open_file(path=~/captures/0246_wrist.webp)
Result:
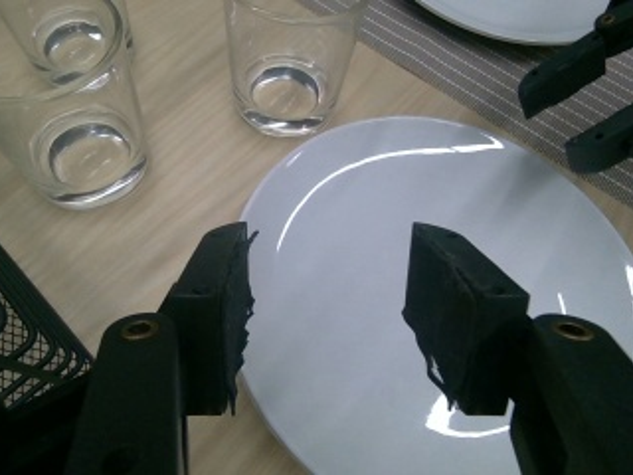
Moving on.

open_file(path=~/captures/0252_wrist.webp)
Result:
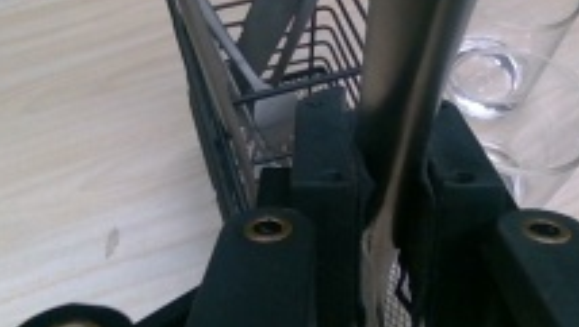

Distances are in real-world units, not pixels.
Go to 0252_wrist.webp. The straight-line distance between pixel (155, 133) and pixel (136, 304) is 10.3 cm.
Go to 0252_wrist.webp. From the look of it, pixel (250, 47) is 28.2 cm from the camera.
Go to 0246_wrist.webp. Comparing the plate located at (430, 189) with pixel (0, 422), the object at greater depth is the plate located at (430, 189).
